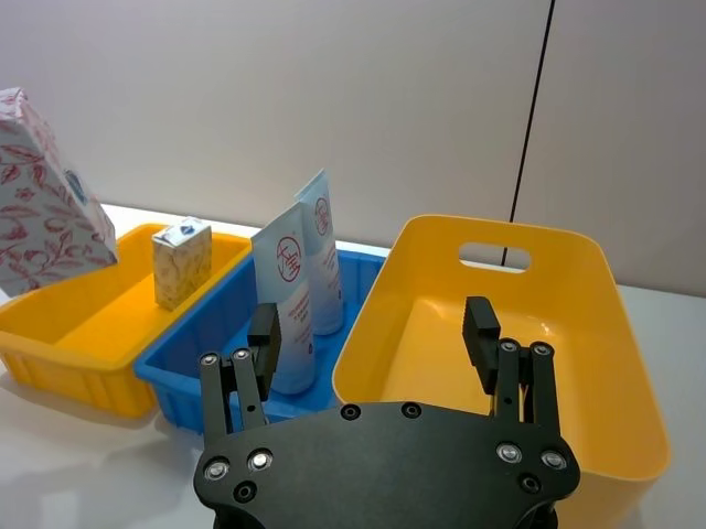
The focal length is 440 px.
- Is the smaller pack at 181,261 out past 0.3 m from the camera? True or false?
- True.
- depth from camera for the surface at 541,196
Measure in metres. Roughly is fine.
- 0.52 m.
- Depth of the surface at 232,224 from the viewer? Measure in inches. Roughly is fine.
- 28 in.
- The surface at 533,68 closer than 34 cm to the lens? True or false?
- False.
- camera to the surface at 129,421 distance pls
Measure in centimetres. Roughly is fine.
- 37 cm.
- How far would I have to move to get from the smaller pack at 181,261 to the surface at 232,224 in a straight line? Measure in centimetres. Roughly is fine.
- 26 cm.
